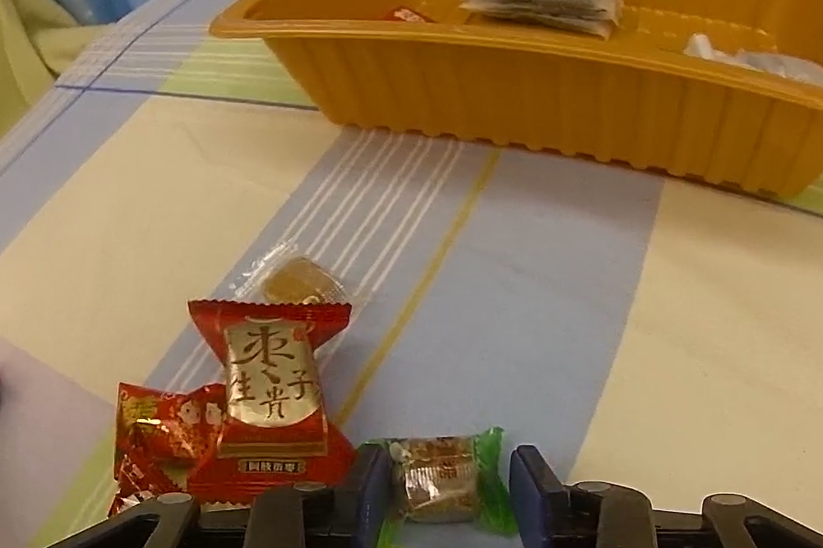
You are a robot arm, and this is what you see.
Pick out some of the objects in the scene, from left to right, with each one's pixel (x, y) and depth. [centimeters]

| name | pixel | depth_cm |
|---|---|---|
| clear plastic snack packet | [284, 274] | 21.5 |
| green candy packet | [449, 479] | 15.9 |

